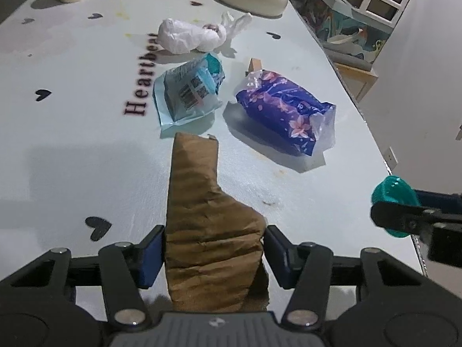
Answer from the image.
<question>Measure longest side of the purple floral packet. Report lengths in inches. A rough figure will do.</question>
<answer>5 inches</answer>
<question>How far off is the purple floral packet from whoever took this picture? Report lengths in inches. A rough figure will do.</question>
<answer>13 inches</answer>
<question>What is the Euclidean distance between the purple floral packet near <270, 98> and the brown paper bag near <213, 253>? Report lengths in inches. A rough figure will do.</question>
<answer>10 inches</answer>
